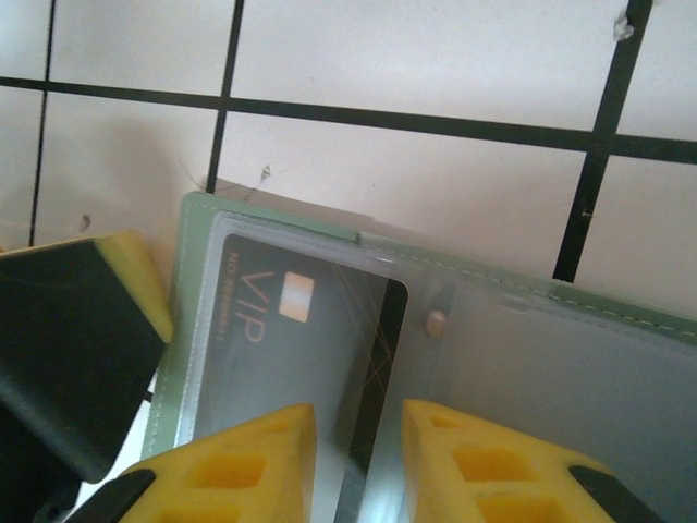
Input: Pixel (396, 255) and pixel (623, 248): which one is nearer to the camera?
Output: pixel (623, 248)
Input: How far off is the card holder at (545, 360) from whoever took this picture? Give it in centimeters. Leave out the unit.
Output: 9
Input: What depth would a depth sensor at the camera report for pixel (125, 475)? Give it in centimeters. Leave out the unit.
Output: 6
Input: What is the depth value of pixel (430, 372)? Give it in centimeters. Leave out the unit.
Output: 10
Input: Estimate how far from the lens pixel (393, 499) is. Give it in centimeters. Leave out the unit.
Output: 10
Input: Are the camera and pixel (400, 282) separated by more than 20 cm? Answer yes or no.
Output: no
